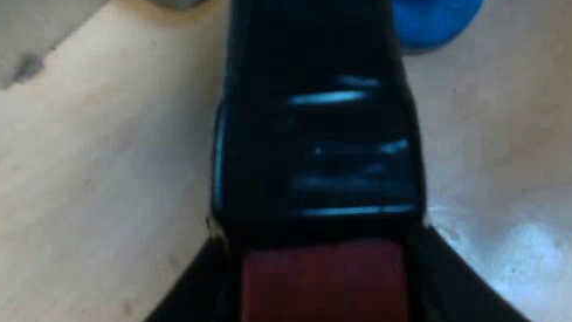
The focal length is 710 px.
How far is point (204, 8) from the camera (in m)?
0.264
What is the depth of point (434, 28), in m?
0.243
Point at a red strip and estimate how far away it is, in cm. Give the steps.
Pixel: (319, 305)
Endpoints: (242, 303), (407, 303)
Span in the image = 407 - 242 = 165 px
Actual span ~ 1.9 cm
Distance = focal length * actual span / span in the image = 710 * 1.9 / 165 = 8.2 cm
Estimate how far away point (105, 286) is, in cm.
23.9
